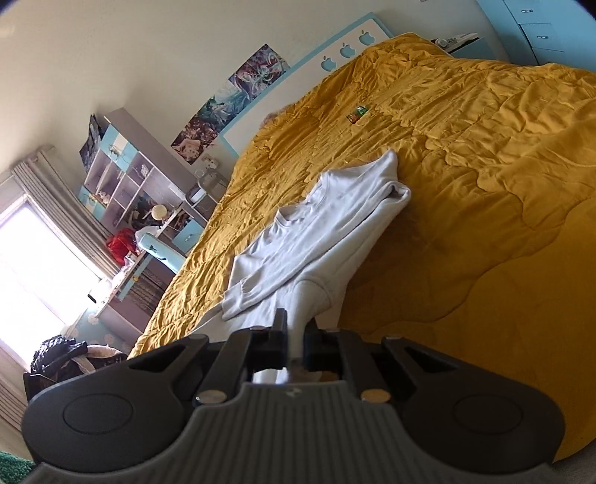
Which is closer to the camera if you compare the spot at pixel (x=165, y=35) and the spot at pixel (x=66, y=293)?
The spot at pixel (x=165, y=35).
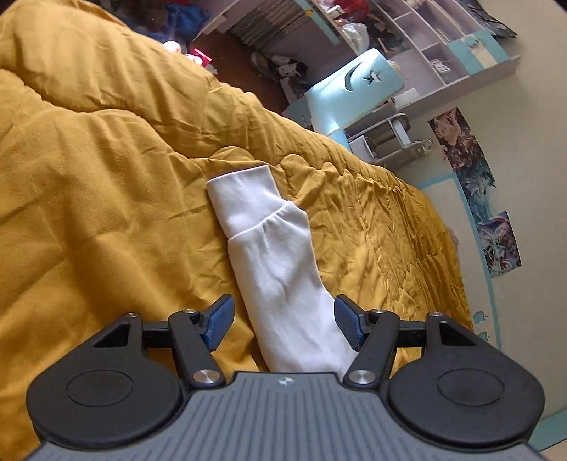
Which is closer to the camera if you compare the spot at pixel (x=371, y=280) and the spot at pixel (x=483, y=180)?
The spot at pixel (x=371, y=280).
